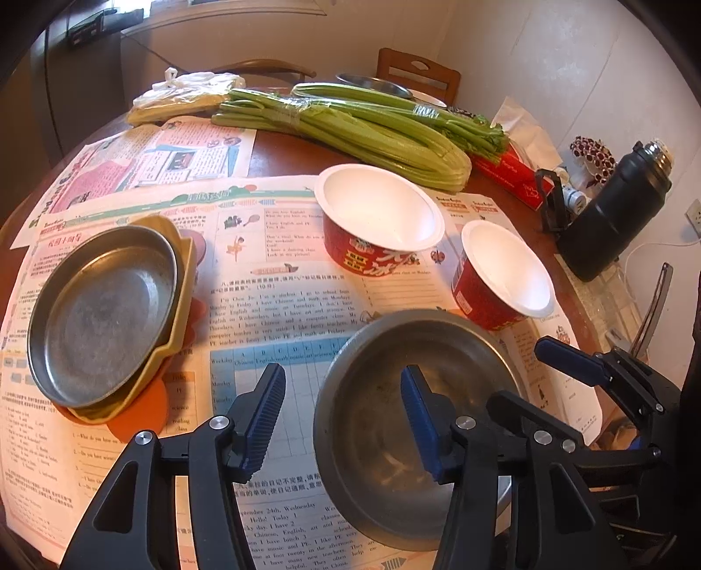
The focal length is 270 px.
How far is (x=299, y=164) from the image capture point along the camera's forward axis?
0.299 meters

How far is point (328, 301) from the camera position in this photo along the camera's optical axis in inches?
7.90

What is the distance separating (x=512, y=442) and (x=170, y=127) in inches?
20.55

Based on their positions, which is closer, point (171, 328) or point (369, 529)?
point (369, 529)

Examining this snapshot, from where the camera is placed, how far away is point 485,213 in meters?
0.339

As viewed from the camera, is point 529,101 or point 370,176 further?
point 529,101

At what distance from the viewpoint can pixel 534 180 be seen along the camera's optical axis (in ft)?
1.178

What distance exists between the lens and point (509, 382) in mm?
157

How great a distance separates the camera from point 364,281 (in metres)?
0.220

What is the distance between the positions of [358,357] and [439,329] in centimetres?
6.2

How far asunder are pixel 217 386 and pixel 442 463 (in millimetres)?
140

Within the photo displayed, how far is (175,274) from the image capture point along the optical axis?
135mm

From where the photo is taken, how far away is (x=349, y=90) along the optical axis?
0.373 meters

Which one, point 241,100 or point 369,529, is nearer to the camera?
point 369,529

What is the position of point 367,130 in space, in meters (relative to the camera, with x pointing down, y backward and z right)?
(-0.218, -0.297, 0.028)

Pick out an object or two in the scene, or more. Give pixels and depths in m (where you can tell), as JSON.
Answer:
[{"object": "orange plate", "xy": [145, 421], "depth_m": 0.105}, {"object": "yellow dish", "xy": [180, 307], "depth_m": 0.119}, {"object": "black flask", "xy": [614, 219]}, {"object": "steel plate", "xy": [101, 307]}, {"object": "steel bowl", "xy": [394, 421], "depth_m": 0.163}]

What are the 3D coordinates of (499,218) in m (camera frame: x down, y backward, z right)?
(-0.121, -0.342, 0.228)

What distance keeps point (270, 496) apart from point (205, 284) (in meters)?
0.155
